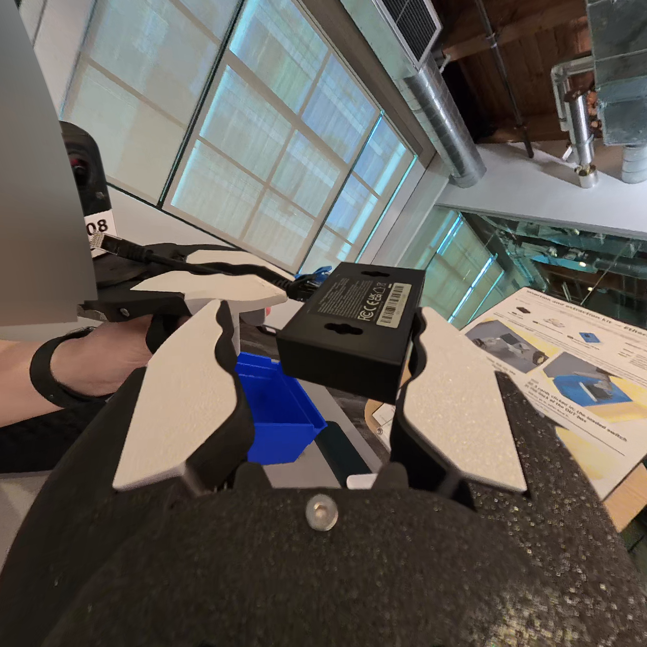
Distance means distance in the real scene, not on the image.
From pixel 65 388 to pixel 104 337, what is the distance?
58 millimetres

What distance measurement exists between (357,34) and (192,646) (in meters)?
3.538

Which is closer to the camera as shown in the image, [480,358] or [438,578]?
[438,578]

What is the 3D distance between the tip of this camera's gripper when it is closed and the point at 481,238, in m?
5.617

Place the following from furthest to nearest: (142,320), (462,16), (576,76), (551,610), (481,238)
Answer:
1. (481,238)
2. (462,16)
3. (576,76)
4. (142,320)
5. (551,610)

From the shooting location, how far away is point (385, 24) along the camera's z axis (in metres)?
1.819

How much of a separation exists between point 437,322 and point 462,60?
381.1cm

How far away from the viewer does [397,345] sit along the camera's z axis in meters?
0.108

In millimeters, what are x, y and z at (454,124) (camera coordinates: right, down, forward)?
(1229, -1876, 2555)

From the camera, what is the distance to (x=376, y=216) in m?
3.599

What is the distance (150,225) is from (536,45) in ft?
11.741

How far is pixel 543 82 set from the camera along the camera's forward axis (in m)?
2.503

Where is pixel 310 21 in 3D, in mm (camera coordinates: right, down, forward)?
(-108, -2589, 2329)

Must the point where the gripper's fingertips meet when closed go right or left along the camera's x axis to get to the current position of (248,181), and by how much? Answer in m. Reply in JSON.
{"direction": "left", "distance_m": 0.739}

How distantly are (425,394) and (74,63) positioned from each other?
2967 millimetres

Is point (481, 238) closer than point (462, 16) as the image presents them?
No

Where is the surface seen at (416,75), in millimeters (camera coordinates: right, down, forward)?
(746, -1987, 2173)

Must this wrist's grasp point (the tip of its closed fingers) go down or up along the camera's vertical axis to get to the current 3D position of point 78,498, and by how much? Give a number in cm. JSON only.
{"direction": "down", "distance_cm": 4.4}

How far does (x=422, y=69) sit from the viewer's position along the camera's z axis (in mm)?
2160

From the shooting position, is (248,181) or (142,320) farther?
(248,181)

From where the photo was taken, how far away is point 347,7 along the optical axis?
1892mm

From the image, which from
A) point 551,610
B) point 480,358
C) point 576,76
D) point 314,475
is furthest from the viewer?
point 576,76

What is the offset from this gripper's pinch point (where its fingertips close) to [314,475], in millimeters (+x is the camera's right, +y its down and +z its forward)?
(-17, 296, 368)

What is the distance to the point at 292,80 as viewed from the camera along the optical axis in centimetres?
246.6

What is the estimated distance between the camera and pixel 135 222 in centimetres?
231.0

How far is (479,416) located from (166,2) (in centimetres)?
314.2

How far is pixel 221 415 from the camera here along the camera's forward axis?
0.229 ft
